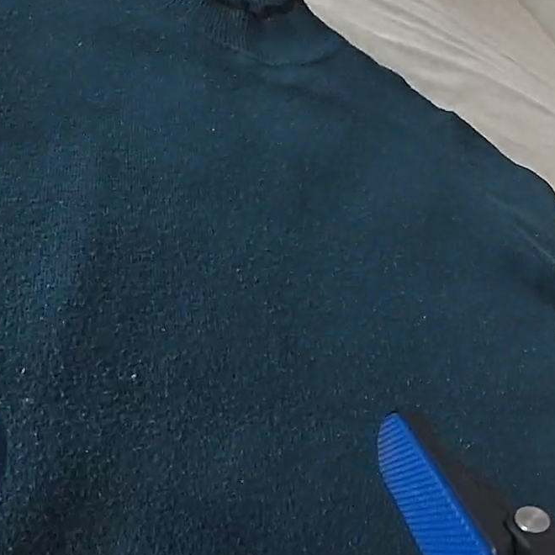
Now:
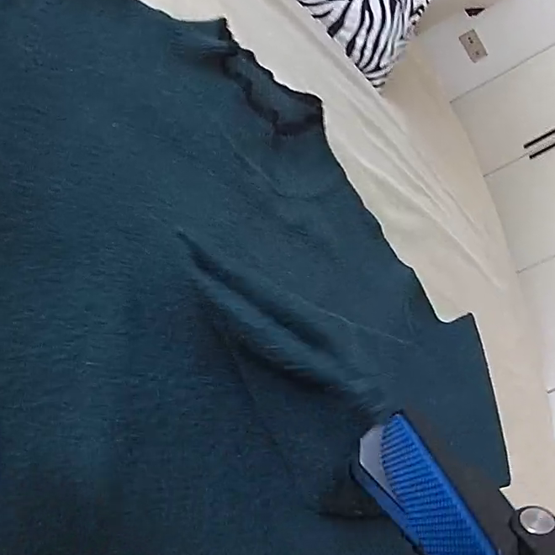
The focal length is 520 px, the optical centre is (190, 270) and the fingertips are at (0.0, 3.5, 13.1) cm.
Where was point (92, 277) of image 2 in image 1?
[66, 147]
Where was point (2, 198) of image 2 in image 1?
out of view
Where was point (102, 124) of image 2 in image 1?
[66, 45]
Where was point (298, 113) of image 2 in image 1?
out of view
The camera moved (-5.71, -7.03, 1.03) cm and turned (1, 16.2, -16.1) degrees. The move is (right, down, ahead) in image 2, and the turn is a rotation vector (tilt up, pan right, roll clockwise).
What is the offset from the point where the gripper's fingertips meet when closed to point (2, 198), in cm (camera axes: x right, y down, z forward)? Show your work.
Match in image 1: out of view, so can't triangulate
Estimated depth ≈ 15.4 cm
Right of the camera ≈ -5.9 cm
Down from the camera ≈ -2.2 cm
Offset = (right, down, depth) - fingertips = (-5.9, -2.2, 15.4) - (0.0, 3.5, 13.1) = (-5.9, -5.7, 2.3) cm
Between the fingers? no
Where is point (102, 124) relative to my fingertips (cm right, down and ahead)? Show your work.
Match in image 1: (66, 45)
Lens distortion: too large to triangulate
Estimated depth ≈ 20.5 cm
Right of the camera ≈ -3.6 cm
Down from the camera ≈ -6.0 cm
Offset = (right, down, depth) - fingertips = (-3.6, -6.0, 20.5) - (0.0, 3.5, 13.1) = (-3.6, -9.5, 7.4) cm
Between the fingers? no
